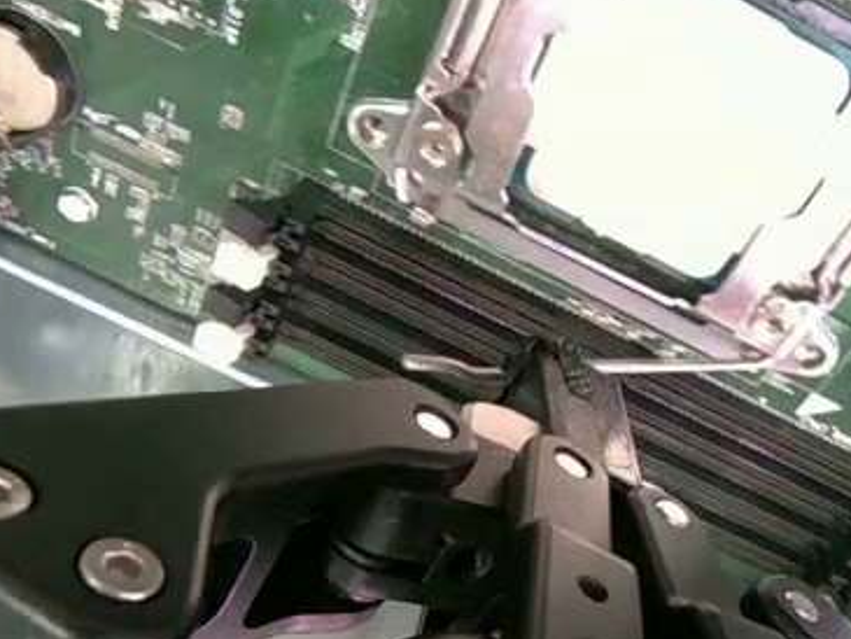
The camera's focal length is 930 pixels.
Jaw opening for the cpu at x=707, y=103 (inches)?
Approximately 1.9 in.
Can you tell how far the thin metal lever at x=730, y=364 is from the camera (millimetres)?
The camera is 180 mm from the thin metal lever at x=730, y=364.
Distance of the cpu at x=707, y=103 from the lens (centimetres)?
About 14.8 cm from the camera.
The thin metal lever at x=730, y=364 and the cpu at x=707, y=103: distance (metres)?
About 0.051 m.
